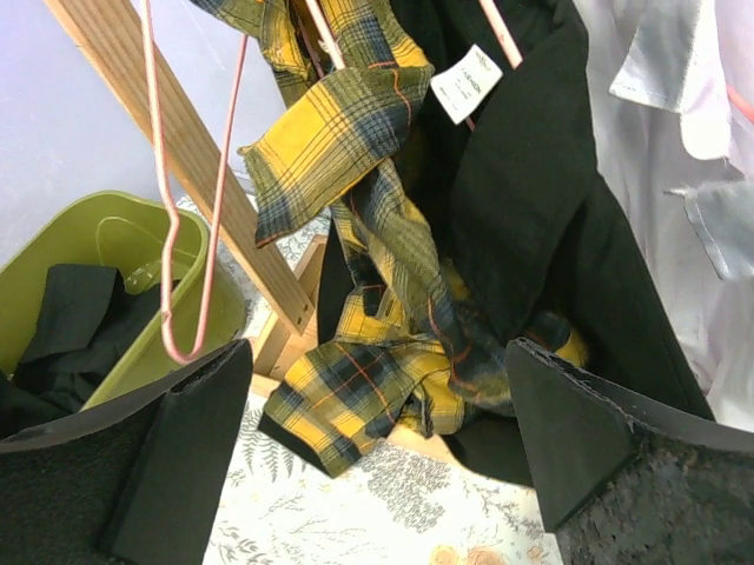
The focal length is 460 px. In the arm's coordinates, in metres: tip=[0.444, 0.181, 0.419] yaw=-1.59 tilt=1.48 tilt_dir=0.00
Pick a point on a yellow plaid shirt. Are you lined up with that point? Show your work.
Yellow plaid shirt: at (415, 358)
Going straight down, the gripper lands at: (456, 523)
Error right in the picture ≈ -0.024 m
Error up in the picture ≈ 0.143 m
Picture right, in the arm's axes = (cos(yaw), sin(yaw)) = (cos(-1.59), sin(-1.59)) = (-0.019, -1.000)
Picture up, in the arm's axes = (-sin(yaw), cos(yaw)) = (1.000, -0.019)
Move = error right × picture right + error up × picture up = -0.024 × (-0.019, -1.000) + 0.143 × (1.000, -0.019) = (0.143, 0.021) m
New position = tip + move = (0.444, 0.181) + (0.143, 0.021) = (0.587, 0.202) m
Distance to move = √(0.143² + 0.021²) = 0.145 m
Lined up (within 0.02 m)? 0.145 ≥ 0.02, so no
